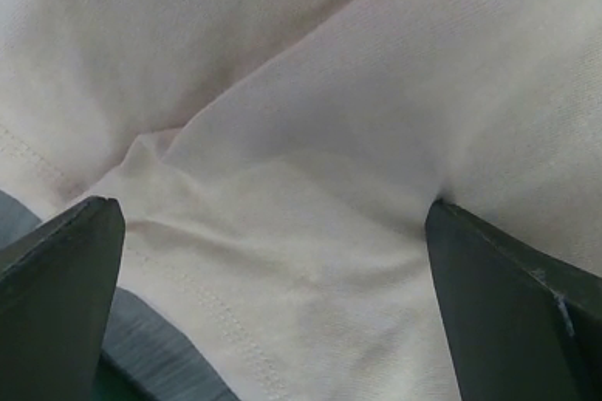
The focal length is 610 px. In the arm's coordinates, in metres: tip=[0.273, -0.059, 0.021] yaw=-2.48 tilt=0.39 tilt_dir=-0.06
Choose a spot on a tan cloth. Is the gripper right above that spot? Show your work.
Tan cloth: at (273, 3)
Where the gripper would land: (286, 189)
Gap right in the image ≈ -0.005 m
Gap up in the image ≈ 0.048 m
Image right, in the arm's axes = (cos(yaw), sin(yaw)) = (cos(-2.48), sin(-2.48)) = (-0.789, -0.614)
Image up, in the arm's axes = (-sin(yaw), cos(yaw)) = (0.614, -0.789)
Move = gap right × image right + gap up × image up = -0.005 × (-0.789, -0.614) + 0.048 × (0.614, -0.789) = (0.033, -0.035) m
New position = tip + move = (0.273, -0.059) + (0.033, -0.035) = (0.306, -0.094) m
Length of the move = √(0.033² + (-0.035)²) = 0.048 m
Lined up (within 0.02 m)? 0.048 ≥ 0.02, so no
